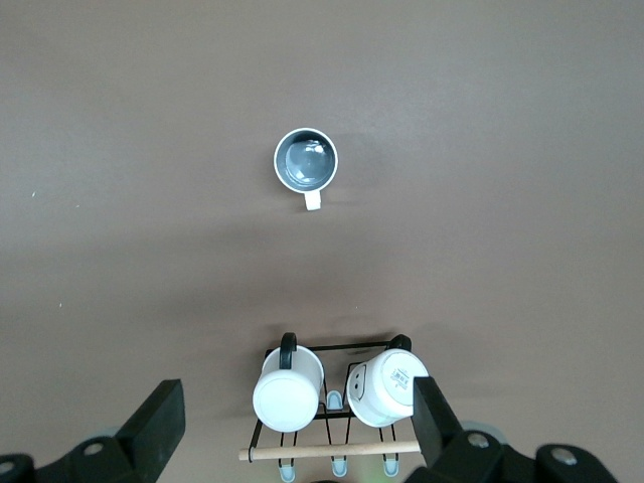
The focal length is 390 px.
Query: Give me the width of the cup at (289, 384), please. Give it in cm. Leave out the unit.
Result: 7.9
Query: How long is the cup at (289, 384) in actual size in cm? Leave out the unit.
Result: 12.3
